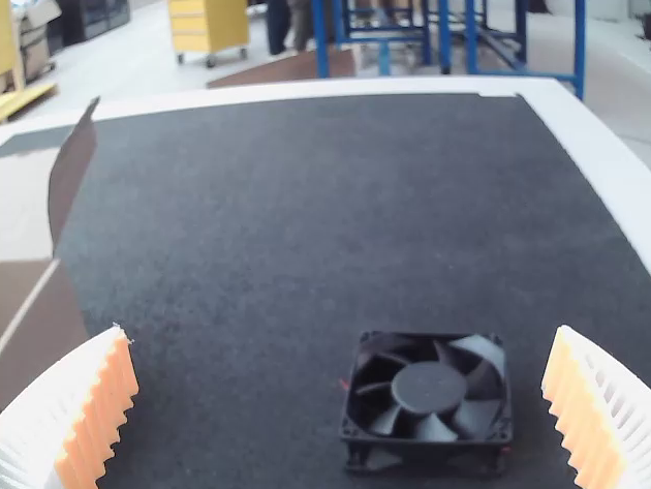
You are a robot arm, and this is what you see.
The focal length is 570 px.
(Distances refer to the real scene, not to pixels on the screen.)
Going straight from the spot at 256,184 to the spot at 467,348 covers 34.0 cm.
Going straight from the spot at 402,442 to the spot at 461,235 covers 24.5 cm.
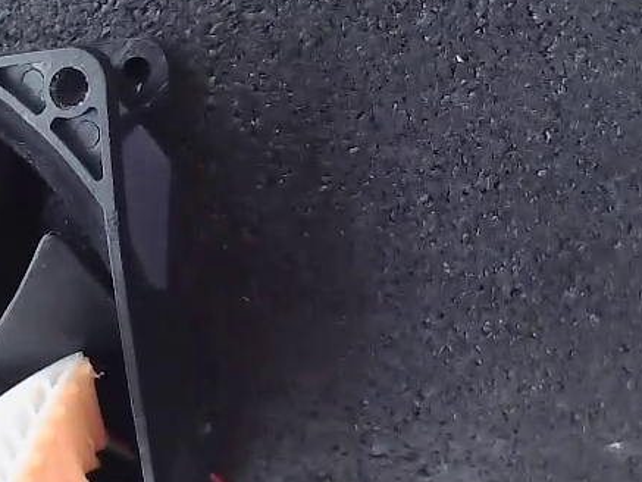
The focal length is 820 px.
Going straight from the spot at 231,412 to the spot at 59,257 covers 4.5 cm.
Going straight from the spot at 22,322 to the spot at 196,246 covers 3.2 cm.
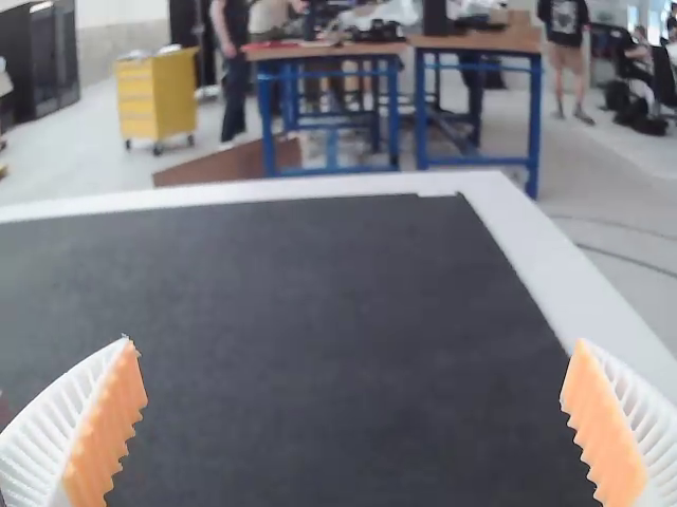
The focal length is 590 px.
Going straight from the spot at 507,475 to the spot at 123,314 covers 42.6 cm.
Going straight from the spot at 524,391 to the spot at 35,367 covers 45.1 cm.
